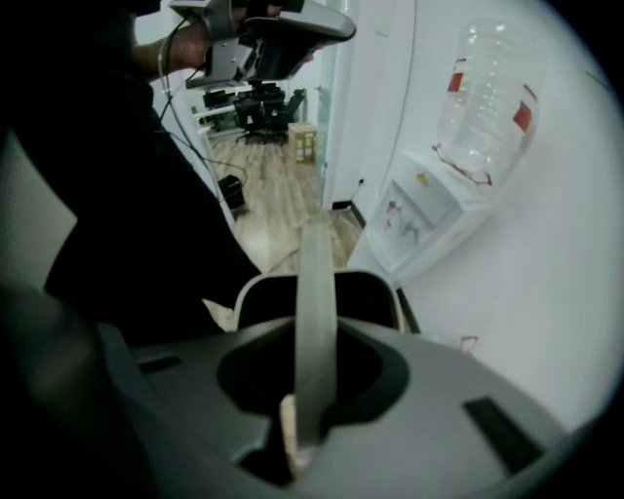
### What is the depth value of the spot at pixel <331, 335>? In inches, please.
about 2.9 inches

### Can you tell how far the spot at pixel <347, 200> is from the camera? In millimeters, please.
about 1352 millimeters

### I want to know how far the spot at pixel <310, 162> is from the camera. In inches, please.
about 80.9 inches

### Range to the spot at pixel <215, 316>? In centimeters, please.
about 82.4 centimeters

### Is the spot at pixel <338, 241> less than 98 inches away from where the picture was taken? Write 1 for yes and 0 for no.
1

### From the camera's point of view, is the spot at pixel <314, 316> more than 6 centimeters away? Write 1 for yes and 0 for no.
1

